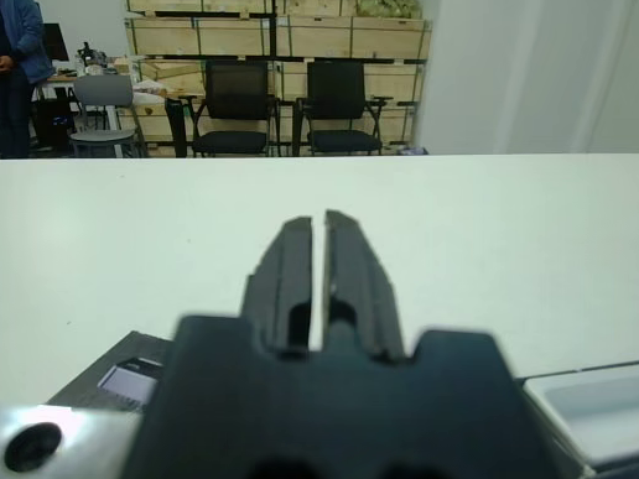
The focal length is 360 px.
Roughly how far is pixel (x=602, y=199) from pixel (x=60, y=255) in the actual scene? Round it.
62 cm
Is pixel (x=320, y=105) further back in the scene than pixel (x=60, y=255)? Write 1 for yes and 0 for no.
1
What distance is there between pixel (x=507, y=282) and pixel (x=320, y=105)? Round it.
229 cm
